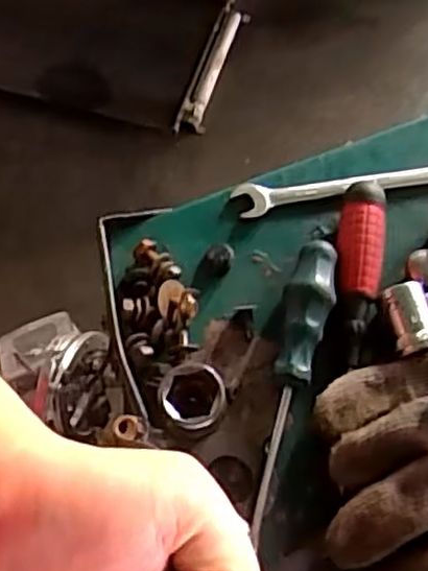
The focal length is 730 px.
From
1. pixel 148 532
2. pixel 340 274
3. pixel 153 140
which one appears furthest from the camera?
pixel 153 140

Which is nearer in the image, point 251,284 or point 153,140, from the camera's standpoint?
point 251,284

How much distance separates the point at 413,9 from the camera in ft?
5.24

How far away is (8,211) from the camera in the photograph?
4.788 feet

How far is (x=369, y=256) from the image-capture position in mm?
418

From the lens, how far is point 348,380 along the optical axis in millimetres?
395

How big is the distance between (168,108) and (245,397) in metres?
1.15

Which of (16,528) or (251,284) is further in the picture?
(251,284)

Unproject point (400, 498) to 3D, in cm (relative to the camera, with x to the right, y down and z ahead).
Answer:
(8.4, 9.6, 33.3)

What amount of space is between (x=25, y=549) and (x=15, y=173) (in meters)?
1.34

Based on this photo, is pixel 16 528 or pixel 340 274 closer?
pixel 16 528

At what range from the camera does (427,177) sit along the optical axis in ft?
1.51

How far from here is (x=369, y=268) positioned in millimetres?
417

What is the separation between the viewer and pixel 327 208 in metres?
0.45

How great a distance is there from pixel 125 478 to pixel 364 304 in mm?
230

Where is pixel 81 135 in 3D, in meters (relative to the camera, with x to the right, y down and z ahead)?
(-0.268, -0.304, 1.473)

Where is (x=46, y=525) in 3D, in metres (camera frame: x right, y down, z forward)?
(-0.049, 0.070, 0.209)

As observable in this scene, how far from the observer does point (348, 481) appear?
0.36 metres

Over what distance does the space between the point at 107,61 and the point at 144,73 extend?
8.5 centimetres

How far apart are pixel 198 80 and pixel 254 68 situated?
12.2cm

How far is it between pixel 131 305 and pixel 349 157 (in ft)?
0.56

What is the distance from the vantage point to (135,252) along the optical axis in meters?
0.42

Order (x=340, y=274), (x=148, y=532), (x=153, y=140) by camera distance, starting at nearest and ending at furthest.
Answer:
1. (x=148, y=532)
2. (x=340, y=274)
3. (x=153, y=140)
